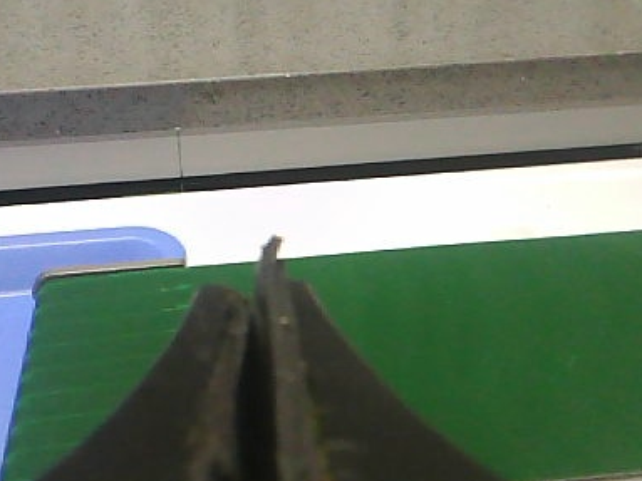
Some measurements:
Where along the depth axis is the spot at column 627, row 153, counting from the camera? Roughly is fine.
around 66 centimeters
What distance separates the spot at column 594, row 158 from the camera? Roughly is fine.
around 66 centimeters
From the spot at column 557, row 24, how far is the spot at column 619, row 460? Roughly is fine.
around 39 centimeters
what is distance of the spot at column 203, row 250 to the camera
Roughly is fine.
around 56 centimeters
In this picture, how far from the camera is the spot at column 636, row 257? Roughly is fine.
around 45 centimeters
